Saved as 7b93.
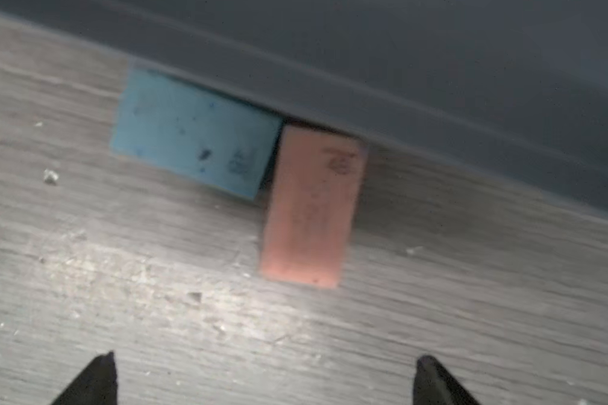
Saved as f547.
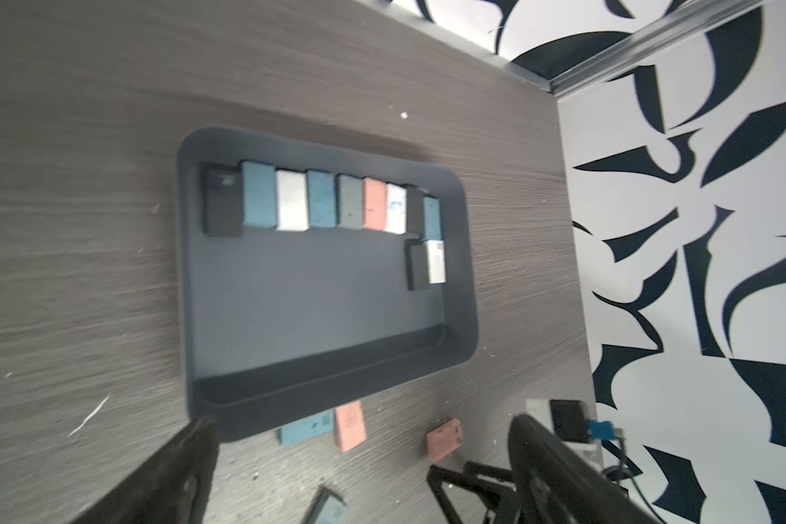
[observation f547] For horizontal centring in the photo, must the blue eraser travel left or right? Right
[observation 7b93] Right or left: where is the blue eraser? Left
